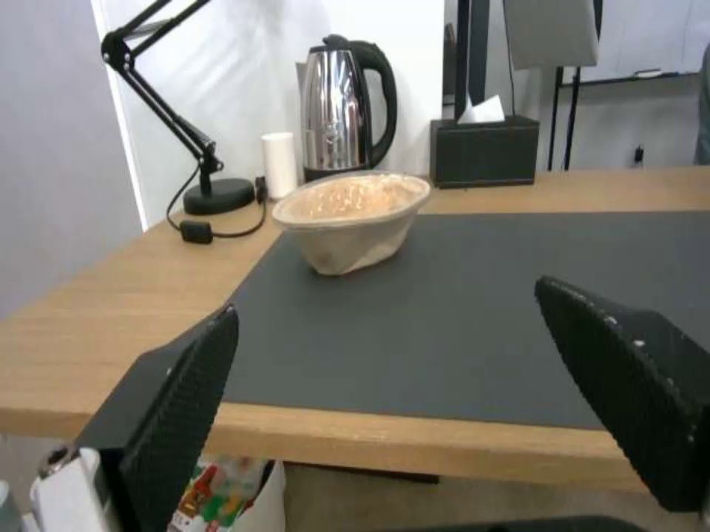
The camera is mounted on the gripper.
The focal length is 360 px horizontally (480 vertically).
> Compute the depth of the bowl at (351,220) in camera coordinates.
A) 18.4 centimetres
B) 37.0 centimetres
B)
> Point (224,223) or point (533,103): which one is nearer the camera?
A) point (224,223)
B) point (533,103)
A)
> For this image, is point (435,165) less than 60 centimetres away from the camera?
A) No
B) Yes
A)
> Let me know the depth of point (379,312).
A) 17.6 centimetres
B) 35.1 centimetres
B)
